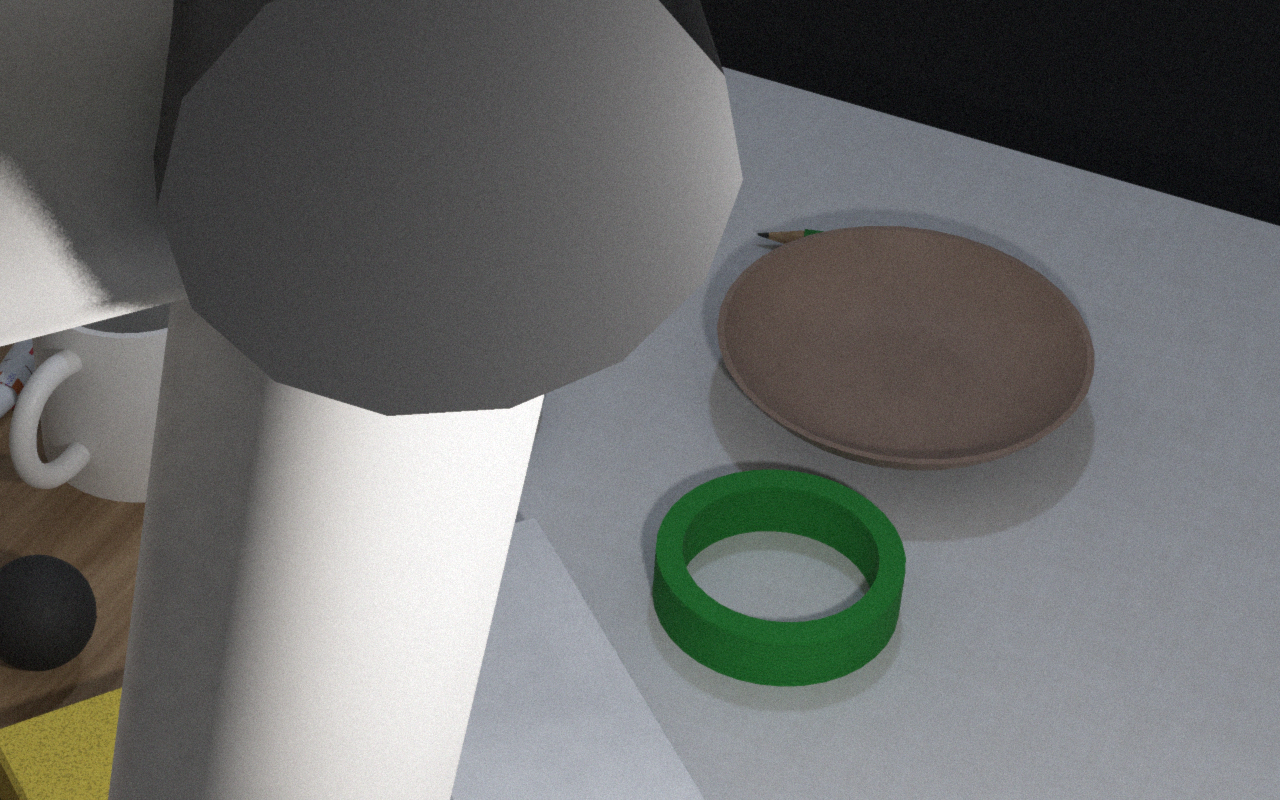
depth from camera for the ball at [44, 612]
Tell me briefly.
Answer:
Estimated at 41.4 inches.
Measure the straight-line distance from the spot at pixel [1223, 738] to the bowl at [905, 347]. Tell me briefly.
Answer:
Just about 9.6 inches.
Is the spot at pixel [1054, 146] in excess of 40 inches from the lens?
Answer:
yep
